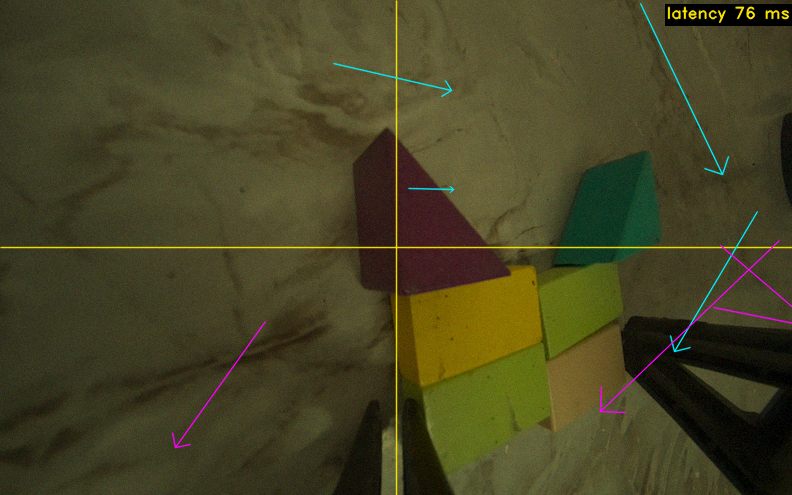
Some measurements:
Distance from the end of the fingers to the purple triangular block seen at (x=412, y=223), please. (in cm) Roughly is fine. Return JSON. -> {"result_cm": 6}
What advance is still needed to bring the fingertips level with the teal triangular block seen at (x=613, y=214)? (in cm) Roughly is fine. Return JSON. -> {"result_cm": 6}
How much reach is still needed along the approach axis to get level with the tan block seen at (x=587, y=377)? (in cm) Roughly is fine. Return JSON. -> {"result_cm": 3}
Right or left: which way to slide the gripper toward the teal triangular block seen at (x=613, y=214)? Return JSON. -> {"result": "right"}
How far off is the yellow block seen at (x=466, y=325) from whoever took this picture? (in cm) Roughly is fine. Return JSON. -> {"result_cm": 10}
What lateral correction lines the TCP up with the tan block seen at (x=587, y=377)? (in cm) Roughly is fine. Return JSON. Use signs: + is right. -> {"right_cm": 9}
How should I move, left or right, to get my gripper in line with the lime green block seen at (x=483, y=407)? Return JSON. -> {"result": "right"}
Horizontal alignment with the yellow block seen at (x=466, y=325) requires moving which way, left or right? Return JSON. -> {"result": "right"}
